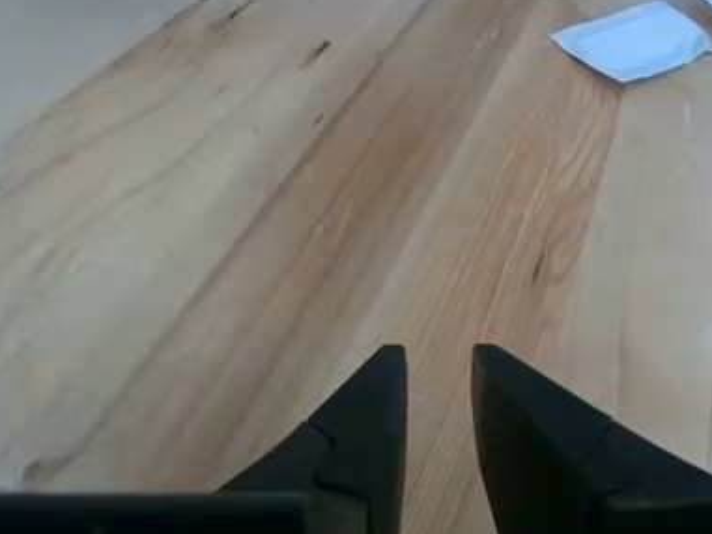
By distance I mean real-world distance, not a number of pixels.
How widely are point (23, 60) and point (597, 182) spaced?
164mm

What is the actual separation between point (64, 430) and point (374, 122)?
11.3cm

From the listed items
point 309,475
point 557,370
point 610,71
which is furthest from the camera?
point 610,71

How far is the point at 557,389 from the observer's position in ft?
0.277

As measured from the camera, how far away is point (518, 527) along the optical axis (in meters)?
0.080

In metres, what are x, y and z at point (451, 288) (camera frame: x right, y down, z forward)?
(0.024, 0.005, 0.149)

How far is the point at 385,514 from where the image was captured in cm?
7.1

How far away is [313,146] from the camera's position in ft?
0.537

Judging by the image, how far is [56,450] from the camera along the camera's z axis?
10.7 centimetres

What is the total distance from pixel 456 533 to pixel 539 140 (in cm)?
12.5

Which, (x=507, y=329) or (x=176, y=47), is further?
(x=176, y=47)

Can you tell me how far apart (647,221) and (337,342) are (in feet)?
0.367

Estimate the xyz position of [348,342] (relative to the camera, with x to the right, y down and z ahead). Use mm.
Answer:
(-1, 17, 134)

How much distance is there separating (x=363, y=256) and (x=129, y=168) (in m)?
0.058

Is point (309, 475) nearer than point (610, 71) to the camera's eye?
Yes

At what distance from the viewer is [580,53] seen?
227 millimetres

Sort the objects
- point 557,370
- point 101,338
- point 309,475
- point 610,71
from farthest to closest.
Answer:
point 610,71 > point 557,370 > point 101,338 > point 309,475

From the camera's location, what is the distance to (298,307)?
0.444 ft

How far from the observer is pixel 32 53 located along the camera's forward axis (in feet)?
0.510

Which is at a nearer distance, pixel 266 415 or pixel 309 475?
pixel 309 475

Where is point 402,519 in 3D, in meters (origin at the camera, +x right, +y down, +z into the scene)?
(0.009, 0.049, 0.115)

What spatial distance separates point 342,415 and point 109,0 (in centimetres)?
15.1

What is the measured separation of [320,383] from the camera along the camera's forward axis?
0.127m
